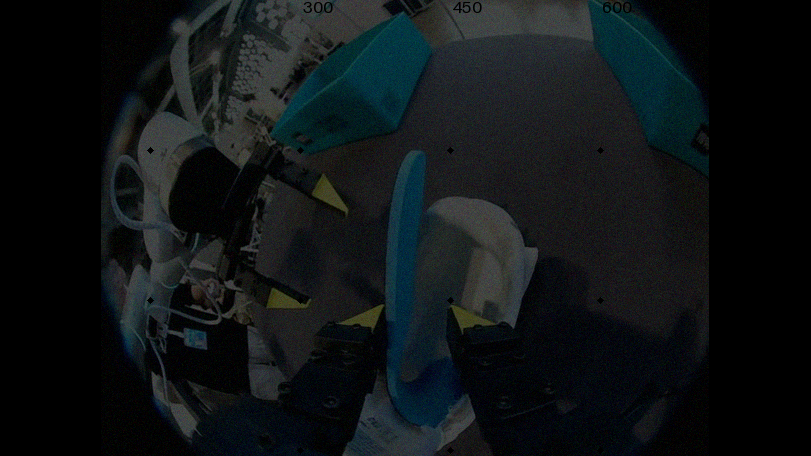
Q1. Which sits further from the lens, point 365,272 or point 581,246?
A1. Point 365,272.

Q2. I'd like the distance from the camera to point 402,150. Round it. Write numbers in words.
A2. Thirty centimetres.

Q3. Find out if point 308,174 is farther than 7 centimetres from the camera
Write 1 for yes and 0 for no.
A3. 1

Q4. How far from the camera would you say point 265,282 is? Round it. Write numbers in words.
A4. Thirteen centimetres.

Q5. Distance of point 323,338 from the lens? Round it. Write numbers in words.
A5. Seven centimetres.

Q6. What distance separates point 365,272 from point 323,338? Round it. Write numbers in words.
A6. Twenty-one centimetres.

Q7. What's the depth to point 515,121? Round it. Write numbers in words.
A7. Twenty-one centimetres.

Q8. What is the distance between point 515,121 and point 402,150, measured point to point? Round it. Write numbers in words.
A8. Eighteen centimetres.

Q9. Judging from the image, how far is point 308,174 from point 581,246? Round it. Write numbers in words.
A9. Twenty-six centimetres.

